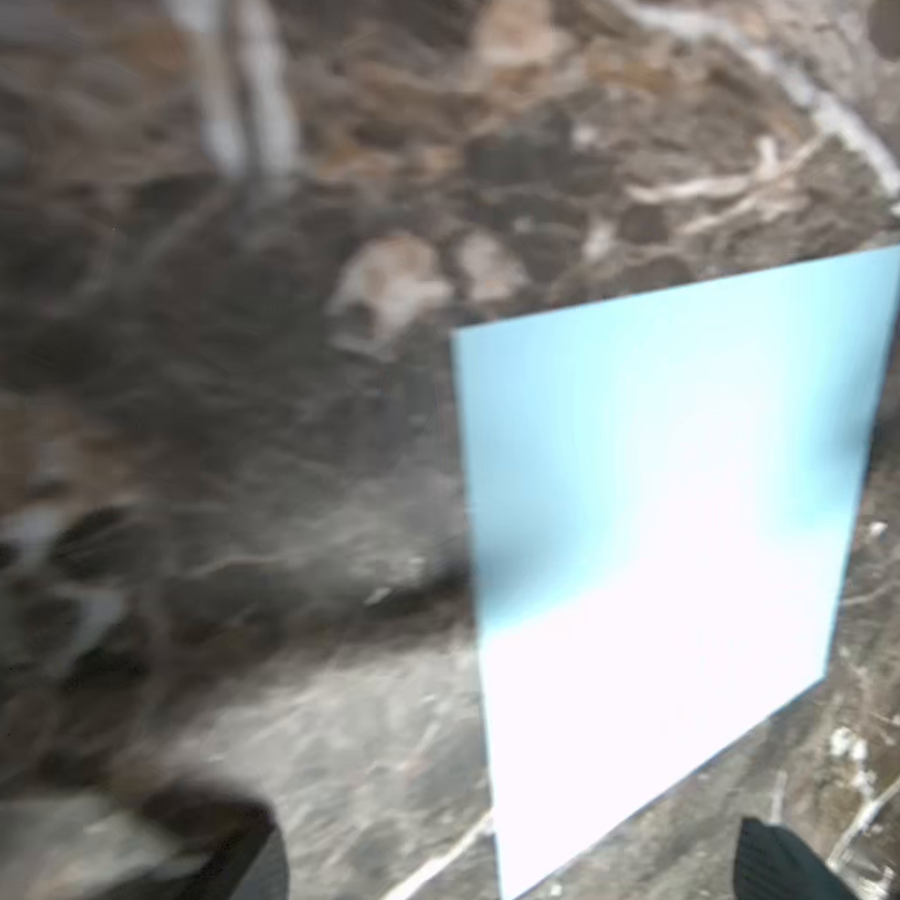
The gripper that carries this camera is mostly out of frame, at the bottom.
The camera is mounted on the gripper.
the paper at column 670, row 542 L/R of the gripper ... Right
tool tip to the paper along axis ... 4.8 cm
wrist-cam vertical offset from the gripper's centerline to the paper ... Up: 2.5 cm
